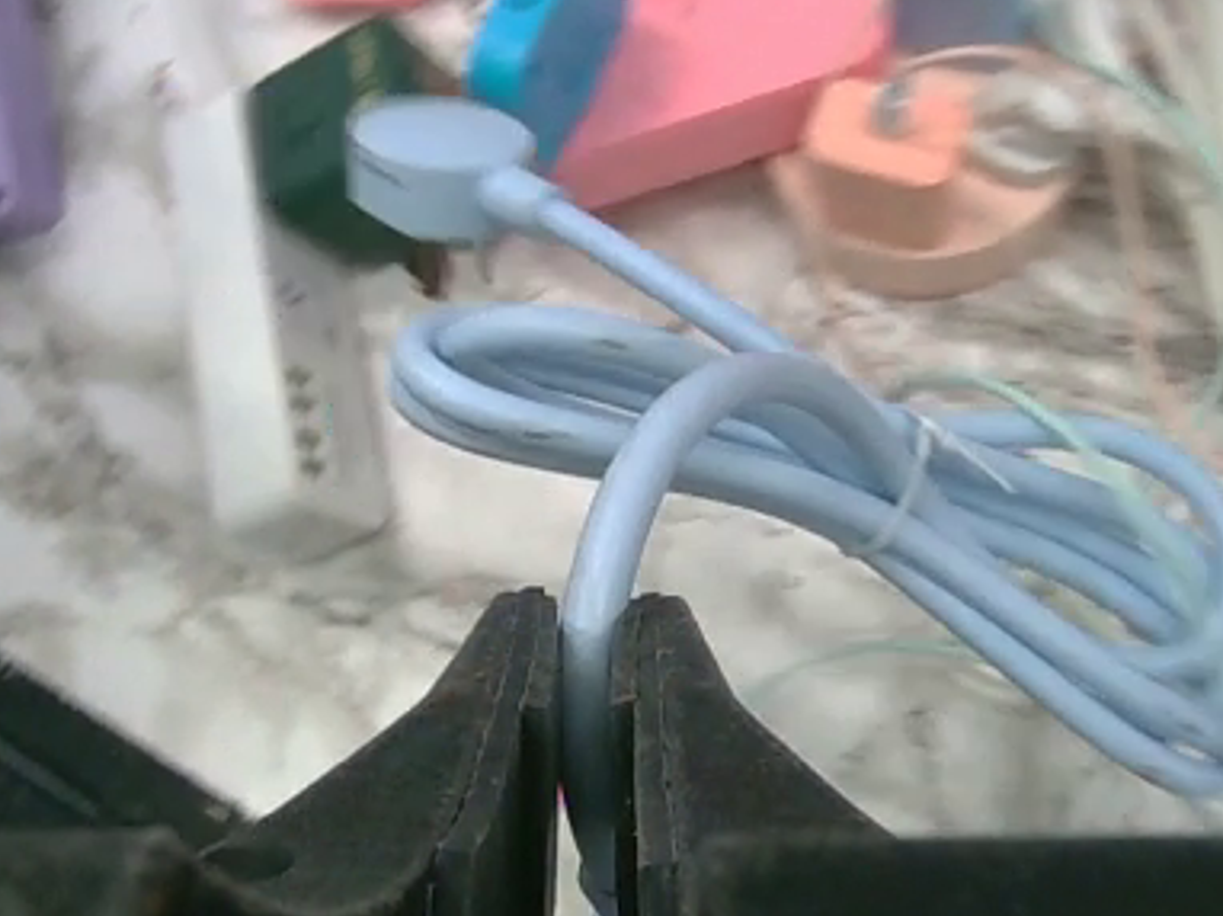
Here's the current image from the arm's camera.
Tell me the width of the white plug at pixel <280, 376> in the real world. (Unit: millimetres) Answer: 58 mm
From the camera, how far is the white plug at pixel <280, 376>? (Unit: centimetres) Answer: 38.8 cm
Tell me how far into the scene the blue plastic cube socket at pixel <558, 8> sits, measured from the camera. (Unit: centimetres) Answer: 33.9 cm
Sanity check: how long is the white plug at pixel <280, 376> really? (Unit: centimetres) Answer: 15.7 cm
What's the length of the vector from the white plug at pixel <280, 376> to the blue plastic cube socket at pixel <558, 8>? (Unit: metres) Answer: 0.140 m
